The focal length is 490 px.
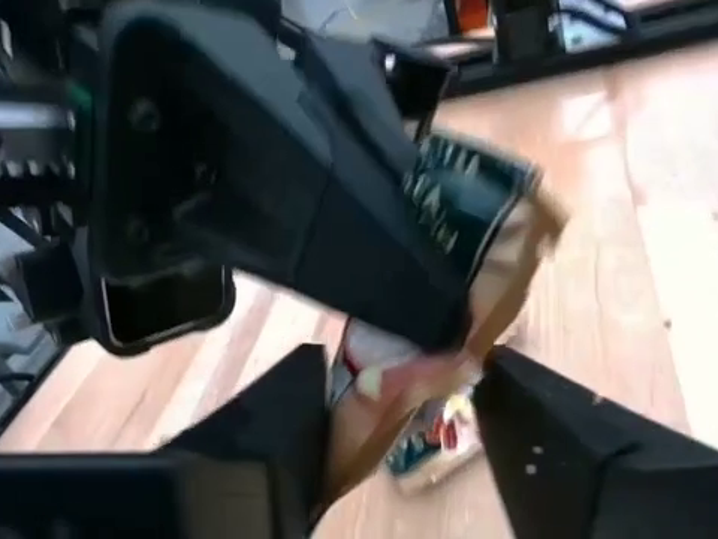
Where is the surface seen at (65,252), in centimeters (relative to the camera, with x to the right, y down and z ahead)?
(-8.6, -0.5, 14.0)

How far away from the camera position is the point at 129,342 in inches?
5.95

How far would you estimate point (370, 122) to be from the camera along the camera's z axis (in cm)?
9.8

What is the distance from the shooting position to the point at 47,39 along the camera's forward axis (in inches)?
4.67

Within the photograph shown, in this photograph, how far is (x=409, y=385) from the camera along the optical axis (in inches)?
3.37

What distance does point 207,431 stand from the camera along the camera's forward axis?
63 mm

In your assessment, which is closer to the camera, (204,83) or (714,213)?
(204,83)

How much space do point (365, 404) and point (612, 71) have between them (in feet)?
1.501

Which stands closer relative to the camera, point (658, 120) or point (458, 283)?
point (458, 283)

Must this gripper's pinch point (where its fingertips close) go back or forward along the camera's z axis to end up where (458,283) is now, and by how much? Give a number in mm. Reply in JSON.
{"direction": "back", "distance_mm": 28}

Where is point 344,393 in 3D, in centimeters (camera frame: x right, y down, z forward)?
(-0.3, 2.4, 9.3)

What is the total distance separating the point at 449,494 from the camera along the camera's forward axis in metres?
0.209

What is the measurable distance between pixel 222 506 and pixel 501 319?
5.3 centimetres

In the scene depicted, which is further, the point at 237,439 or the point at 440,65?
the point at 440,65

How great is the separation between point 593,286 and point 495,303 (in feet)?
0.703

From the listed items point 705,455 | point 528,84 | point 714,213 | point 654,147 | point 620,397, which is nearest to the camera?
point 705,455

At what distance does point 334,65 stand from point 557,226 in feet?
0.201

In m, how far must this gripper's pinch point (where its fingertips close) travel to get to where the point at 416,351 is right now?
0.022

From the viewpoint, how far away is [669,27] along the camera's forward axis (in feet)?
1.366

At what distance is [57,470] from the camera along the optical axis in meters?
0.034

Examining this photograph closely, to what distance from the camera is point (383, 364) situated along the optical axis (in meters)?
0.090

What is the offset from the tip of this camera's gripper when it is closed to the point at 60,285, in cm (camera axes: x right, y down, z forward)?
(-9.8, -1.4, 3.3)

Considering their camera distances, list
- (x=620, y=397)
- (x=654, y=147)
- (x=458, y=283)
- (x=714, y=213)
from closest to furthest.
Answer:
(x=458, y=283), (x=620, y=397), (x=714, y=213), (x=654, y=147)

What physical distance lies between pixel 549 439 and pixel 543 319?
0.659ft

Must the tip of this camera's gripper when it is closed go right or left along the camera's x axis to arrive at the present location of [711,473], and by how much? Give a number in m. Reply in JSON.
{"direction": "right", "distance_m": 0.023}

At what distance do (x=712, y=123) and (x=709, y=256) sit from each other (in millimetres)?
135

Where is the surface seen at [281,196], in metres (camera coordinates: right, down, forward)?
(-0.015, -0.014, 0.091)
